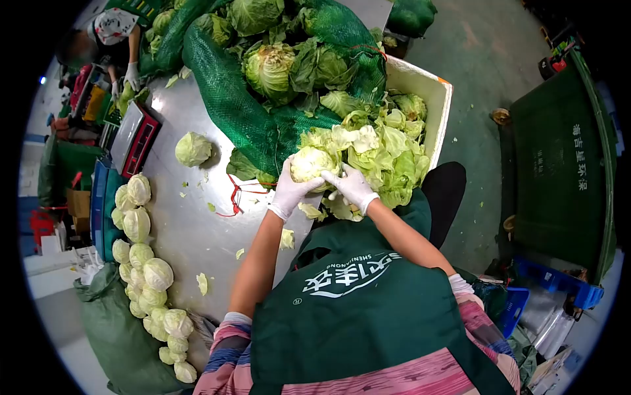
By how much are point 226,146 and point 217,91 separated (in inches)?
8.90

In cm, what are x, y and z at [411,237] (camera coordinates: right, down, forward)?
(16.2, 6.7, 34.7)

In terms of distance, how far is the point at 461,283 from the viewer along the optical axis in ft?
0.840

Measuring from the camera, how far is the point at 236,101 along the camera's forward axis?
15.95 inches

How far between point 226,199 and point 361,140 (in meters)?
0.446

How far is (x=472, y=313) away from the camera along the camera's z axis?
0.186m

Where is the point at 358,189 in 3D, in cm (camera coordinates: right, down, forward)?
(7.2, -2.3, 41.5)

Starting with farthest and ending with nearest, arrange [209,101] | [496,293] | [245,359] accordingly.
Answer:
[496,293], [209,101], [245,359]

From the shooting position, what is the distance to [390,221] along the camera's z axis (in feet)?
1.221

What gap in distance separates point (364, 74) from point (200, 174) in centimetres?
61.5

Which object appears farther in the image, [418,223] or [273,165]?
[273,165]

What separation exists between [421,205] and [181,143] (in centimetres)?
71.9

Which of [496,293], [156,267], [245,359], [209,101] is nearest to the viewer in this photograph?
[245,359]

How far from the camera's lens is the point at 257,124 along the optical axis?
45.7cm

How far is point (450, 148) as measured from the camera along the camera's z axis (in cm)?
122.8

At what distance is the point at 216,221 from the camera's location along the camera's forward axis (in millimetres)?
585

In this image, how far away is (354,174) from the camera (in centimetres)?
43.8

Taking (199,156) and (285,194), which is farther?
(199,156)

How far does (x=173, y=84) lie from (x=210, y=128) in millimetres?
412

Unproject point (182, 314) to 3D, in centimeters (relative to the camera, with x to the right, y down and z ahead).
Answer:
(-55.9, 44.7, 55.1)

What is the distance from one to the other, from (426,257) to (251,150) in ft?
1.488

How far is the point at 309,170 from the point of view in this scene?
17.39 inches

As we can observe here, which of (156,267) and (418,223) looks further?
(156,267)
